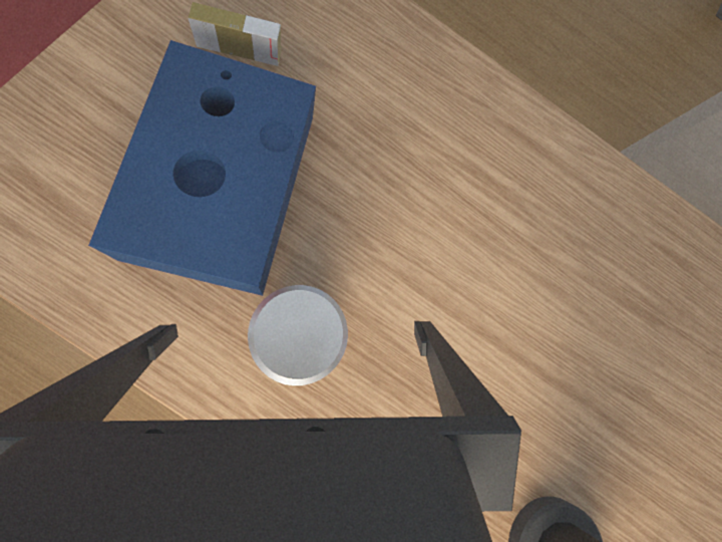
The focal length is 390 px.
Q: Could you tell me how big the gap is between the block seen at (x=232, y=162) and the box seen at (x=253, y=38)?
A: approx. 0.041 m
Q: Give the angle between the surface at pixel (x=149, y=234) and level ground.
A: approx. 0°
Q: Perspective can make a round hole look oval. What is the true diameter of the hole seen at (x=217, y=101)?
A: approx. 0.030 m
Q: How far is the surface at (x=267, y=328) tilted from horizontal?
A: approx. 0°
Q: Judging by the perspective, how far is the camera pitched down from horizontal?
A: approx. 75°
